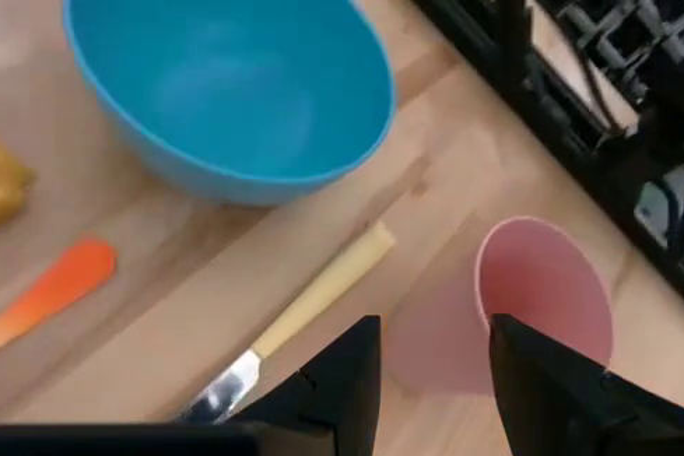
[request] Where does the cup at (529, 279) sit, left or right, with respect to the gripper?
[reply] The answer is right.
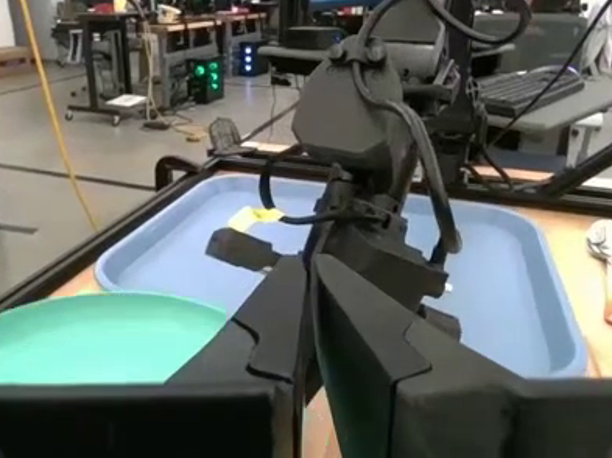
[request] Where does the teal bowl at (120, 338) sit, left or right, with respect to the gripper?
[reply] The answer is left.
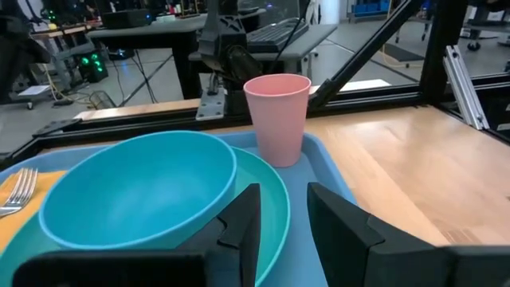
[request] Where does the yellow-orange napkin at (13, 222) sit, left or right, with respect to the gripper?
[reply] The answer is left.
